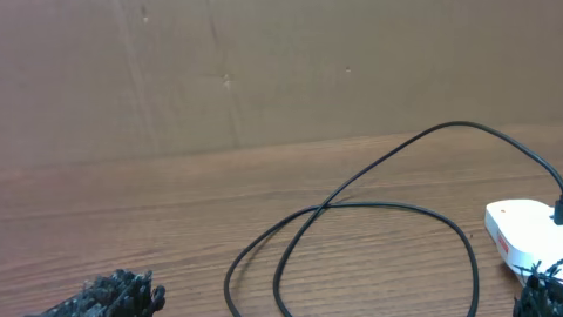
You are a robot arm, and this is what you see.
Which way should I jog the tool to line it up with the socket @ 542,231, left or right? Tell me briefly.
Measured against the claw, the socket @ 542,231 lies right.
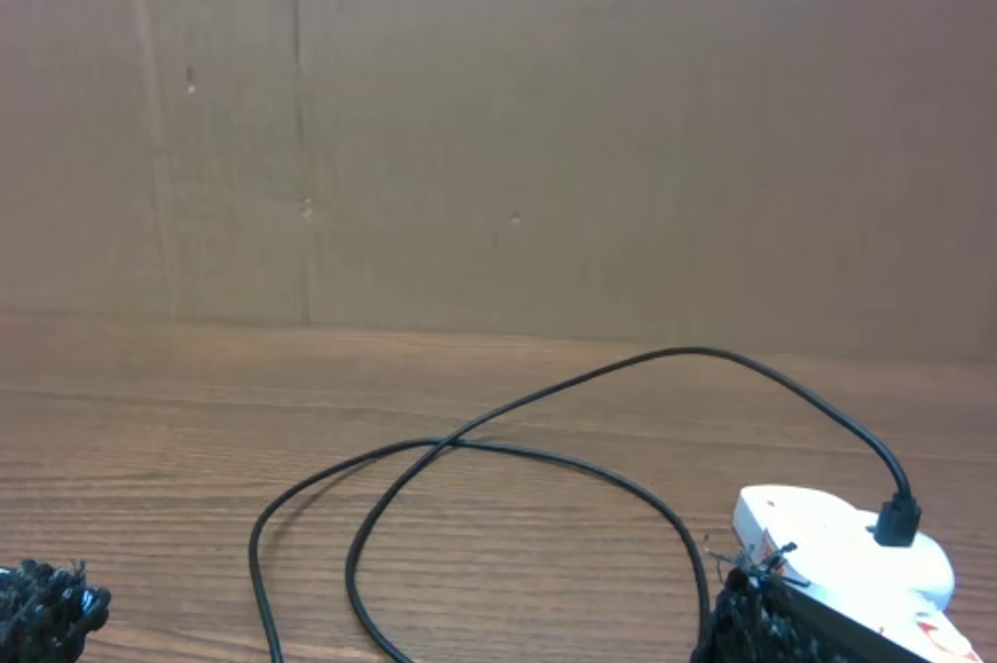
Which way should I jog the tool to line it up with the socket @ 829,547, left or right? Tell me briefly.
Measured against the claw, the socket @ 829,547 lies right.
